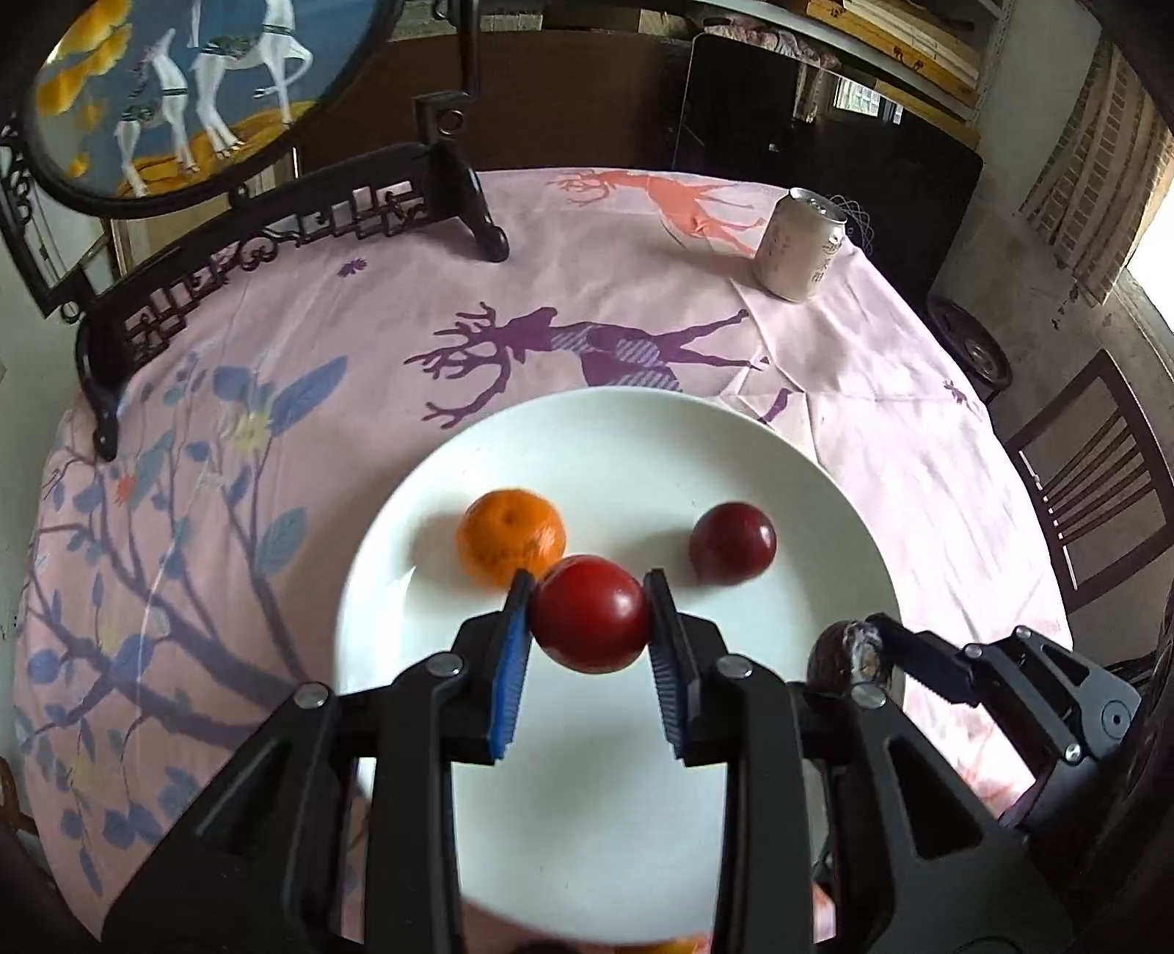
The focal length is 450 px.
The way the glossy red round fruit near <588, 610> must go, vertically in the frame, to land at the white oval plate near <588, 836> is down.
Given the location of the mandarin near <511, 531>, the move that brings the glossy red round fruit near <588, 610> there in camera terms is 3.0 centimeters to the left, 0.7 centimeters up and 7.5 centimeters forward.
